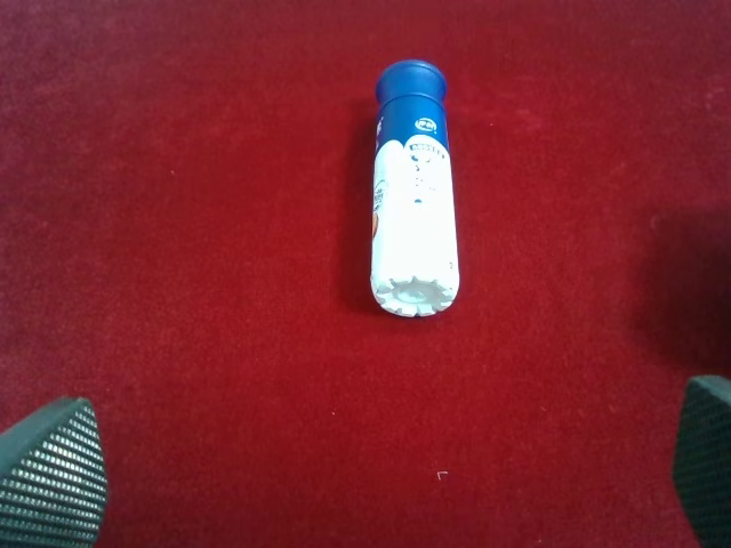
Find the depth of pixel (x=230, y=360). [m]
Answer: Roughly 0.397m
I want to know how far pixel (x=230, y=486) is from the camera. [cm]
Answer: Roughly 35.8cm
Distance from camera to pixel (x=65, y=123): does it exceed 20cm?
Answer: Yes
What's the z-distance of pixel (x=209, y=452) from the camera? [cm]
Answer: Roughly 36.8cm
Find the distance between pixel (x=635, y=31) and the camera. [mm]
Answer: Roughly 548mm
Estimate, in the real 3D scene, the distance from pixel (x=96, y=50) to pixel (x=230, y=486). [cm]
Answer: Roughly 36.3cm
